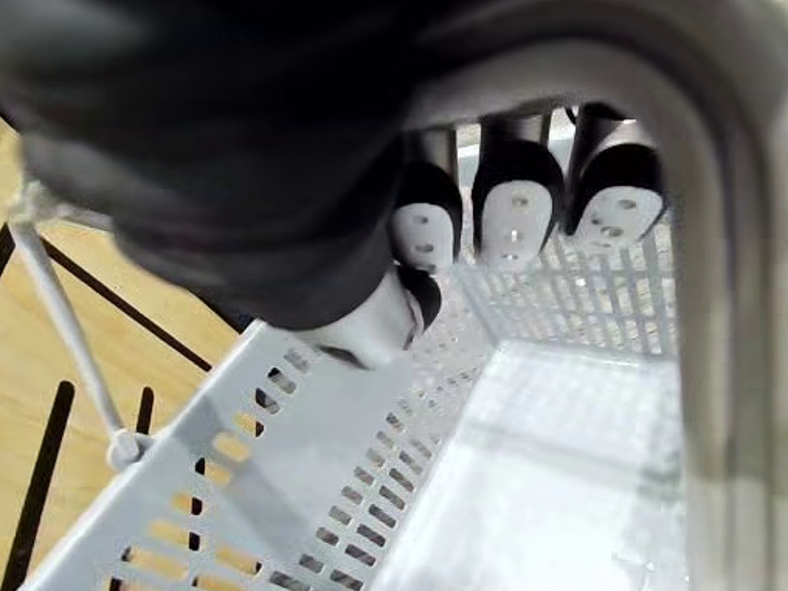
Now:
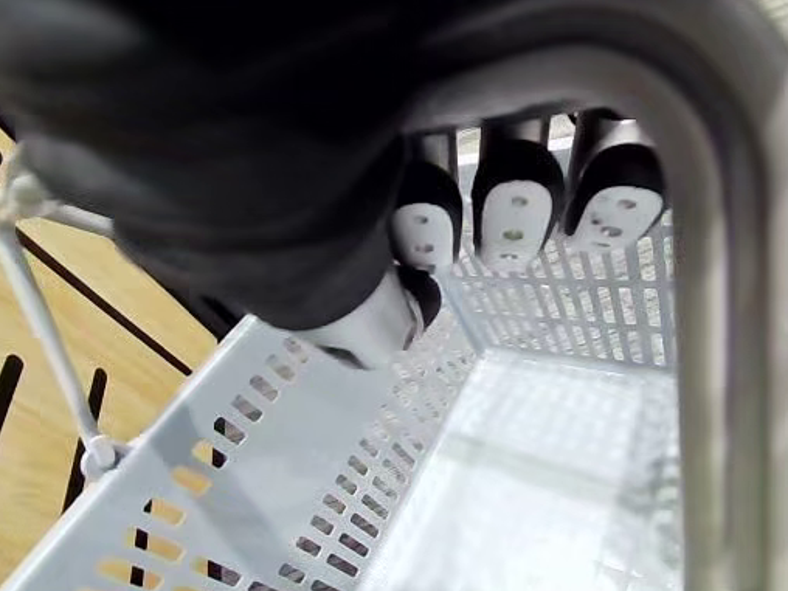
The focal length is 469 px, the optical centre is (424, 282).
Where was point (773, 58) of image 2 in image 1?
on the gripper
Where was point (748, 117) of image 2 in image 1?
on the gripper
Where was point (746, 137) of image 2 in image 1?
on the gripper
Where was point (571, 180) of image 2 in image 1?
on the gripper
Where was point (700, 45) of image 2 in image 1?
on the gripper
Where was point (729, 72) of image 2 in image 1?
on the gripper
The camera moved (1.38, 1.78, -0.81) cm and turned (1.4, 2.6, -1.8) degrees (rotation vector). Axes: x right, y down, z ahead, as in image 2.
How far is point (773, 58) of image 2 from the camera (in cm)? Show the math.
Match in image 1: it moves with the camera, so can't triangulate
Estimated depth ≈ 4.4 cm
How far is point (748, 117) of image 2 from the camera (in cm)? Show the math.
Match in image 1: it moves with the camera, so can't triangulate
Estimated depth ≈ 4.6 cm
